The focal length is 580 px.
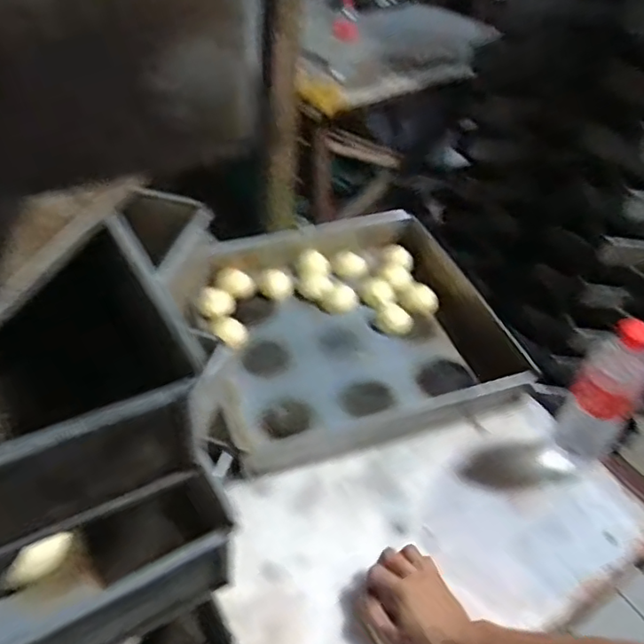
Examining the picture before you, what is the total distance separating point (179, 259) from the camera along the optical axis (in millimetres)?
347

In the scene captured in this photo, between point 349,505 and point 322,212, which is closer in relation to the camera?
point 349,505

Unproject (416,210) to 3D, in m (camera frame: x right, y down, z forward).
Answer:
(0.402, -0.472, 2.488)

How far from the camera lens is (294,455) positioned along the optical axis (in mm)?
731

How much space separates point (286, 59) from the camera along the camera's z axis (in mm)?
1565

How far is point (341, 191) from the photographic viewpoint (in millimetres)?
2469

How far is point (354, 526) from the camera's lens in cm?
67.3

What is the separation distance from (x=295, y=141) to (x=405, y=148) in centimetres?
75.7

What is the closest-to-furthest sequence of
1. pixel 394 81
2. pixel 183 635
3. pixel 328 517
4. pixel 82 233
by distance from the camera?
pixel 82 233 → pixel 183 635 → pixel 328 517 → pixel 394 81

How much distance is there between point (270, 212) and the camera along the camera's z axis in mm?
1836

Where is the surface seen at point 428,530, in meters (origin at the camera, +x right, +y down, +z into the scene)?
(0.124, 0.242, 0.665)

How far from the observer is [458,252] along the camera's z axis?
217.1 centimetres

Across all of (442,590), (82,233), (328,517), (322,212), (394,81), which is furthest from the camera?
(322,212)

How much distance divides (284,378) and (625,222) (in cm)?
99.4

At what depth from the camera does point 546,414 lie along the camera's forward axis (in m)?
0.785

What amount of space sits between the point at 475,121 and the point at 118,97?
1.970 metres

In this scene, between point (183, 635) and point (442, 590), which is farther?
point (442, 590)

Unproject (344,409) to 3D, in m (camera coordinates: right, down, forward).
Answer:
(0.031, 0.118, 0.783)

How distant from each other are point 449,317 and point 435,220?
1.606 m

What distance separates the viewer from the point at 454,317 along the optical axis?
0.894 meters

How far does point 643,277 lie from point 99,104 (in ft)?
4.887

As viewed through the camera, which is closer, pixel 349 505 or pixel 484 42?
pixel 349 505

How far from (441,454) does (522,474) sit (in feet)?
0.354
